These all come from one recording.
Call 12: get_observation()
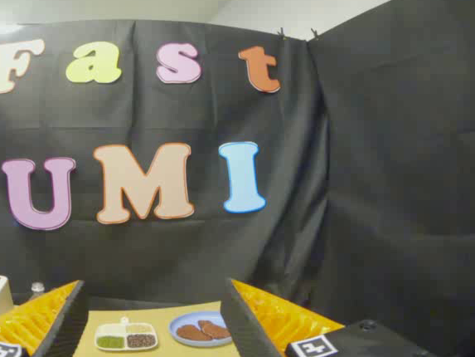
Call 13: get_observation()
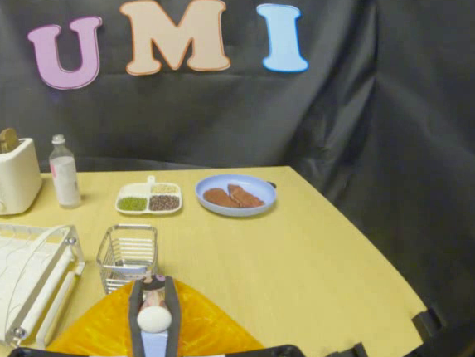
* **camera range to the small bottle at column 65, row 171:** 51.6 cm
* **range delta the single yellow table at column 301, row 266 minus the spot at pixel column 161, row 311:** 35.6 cm
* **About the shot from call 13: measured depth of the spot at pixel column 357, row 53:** 87.7 cm
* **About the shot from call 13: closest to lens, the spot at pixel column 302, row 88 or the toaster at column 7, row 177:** the toaster at column 7, row 177
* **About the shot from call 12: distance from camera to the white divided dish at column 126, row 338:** 52.7 cm
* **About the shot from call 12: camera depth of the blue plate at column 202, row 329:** 60.7 cm
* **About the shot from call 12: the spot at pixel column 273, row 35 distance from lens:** 132.5 cm
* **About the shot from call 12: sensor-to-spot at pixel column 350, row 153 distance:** 110.6 cm
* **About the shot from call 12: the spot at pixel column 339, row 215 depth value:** 109.5 cm
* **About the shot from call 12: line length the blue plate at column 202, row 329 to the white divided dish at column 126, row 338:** 19.9 cm
